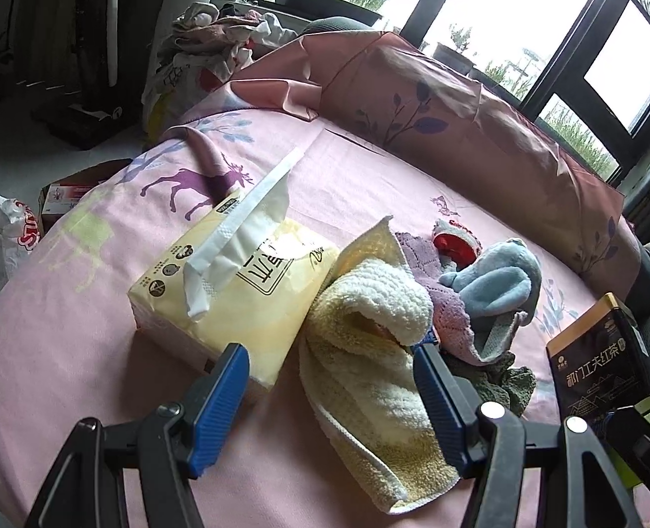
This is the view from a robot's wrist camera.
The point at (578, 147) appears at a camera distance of 1.036 m.
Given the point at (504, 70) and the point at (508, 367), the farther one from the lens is the point at (504, 70).
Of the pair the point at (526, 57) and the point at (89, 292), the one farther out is the point at (526, 57).
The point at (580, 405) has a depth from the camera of 0.228 m.
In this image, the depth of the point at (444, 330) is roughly 0.232 m.
